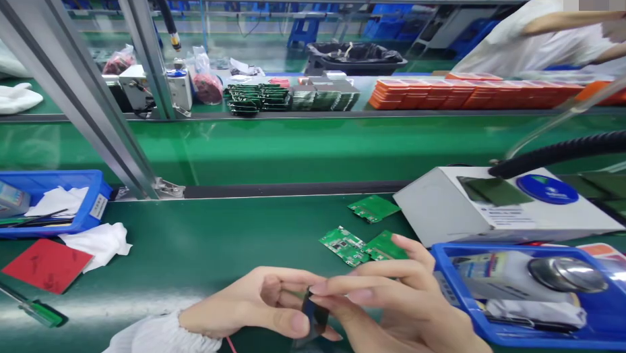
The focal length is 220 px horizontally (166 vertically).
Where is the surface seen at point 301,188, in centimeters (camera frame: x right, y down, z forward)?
(-2.2, 3.1, 43.8)

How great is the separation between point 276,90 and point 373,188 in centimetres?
45.7

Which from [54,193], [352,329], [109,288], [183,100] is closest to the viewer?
[352,329]

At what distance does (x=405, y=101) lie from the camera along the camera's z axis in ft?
2.597

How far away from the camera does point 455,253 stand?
1.327 ft

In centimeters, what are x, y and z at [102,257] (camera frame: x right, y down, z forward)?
(-28.3, 14.6, 20.8)

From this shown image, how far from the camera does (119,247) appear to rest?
222 mm

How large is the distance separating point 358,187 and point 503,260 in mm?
226

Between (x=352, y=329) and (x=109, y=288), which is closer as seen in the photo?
(x=352, y=329)

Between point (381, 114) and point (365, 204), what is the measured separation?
0.478m

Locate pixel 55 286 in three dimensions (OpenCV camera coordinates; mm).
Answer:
(-324, 186, 167)

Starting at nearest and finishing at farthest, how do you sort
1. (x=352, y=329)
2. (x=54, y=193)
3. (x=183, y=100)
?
(x=352, y=329)
(x=54, y=193)
(x=183, y=100)

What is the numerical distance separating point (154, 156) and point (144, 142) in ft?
0.216

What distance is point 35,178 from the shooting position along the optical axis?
0.773 feet

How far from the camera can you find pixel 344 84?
2.461 feet

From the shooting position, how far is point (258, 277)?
0.603ft

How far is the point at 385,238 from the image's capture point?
391 mm

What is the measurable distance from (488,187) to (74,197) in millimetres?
617

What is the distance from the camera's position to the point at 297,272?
20.0cm

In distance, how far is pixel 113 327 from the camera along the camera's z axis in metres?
0.166

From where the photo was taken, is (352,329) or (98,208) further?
(98,208)

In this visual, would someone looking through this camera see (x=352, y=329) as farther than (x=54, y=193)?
No

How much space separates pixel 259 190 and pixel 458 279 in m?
0.305
